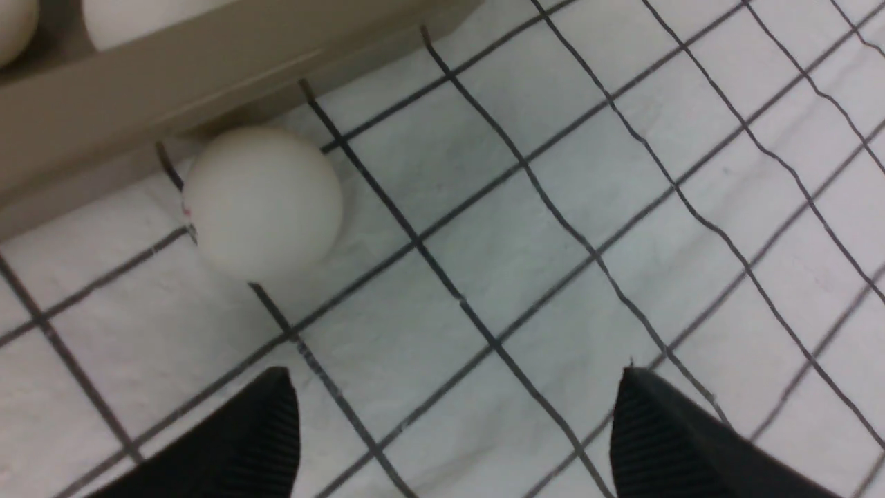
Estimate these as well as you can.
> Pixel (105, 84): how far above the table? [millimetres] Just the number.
91
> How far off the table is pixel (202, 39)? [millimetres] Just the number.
91
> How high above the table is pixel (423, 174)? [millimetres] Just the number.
0
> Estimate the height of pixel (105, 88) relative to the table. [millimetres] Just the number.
91
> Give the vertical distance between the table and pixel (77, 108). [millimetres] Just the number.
91
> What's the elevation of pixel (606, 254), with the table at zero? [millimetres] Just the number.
0
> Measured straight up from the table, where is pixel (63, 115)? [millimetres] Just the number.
91
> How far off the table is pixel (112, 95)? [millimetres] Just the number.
91
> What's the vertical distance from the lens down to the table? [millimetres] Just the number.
181
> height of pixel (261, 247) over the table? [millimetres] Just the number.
22
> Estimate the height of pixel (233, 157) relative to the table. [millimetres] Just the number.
30
